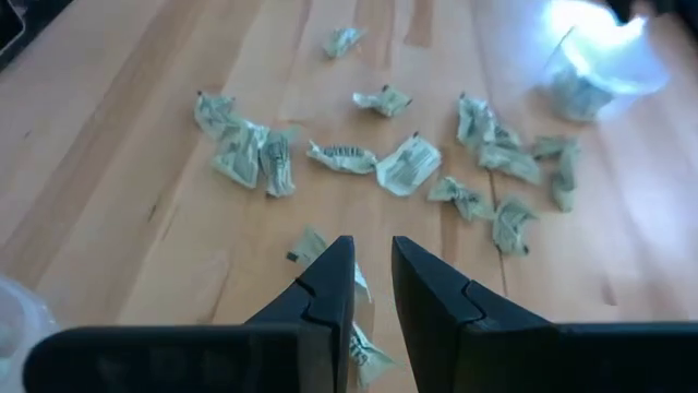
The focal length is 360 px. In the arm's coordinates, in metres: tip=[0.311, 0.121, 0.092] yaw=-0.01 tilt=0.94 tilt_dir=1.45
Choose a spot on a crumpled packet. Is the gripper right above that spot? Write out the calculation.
Crumpled packet: pixel (360, 348)
Where the gripper would land: (338, 330)
Offset right in the image ~ 0.011 m
Offset up in the image ~ -0.011 m
Image right, in the arm's axes = (cos(yaw), sin(yaw)) = (cos(-0.01), sin(-0.01)) = (1.000, -0.010)
Image up, in the arm's axes = (-sin(yaw), cos(yaw)) = (0.010, 1.000)
Move = offset right * image right + offset up * image up = 0.011 * (1.000, -0.010) + (-0.011) * (0.010, 1.000) = (0.011, -0.011) m
Goal = tip + move = (0.311, 0.121) + (0.011, -0.011) = (0.322, 0.110) m
Distance to move = sqrt(0.011**2 + (-0.011)**2) = 0.016 m
Lined up (within 0.02 m)? 0.016 < 0.02, so yes
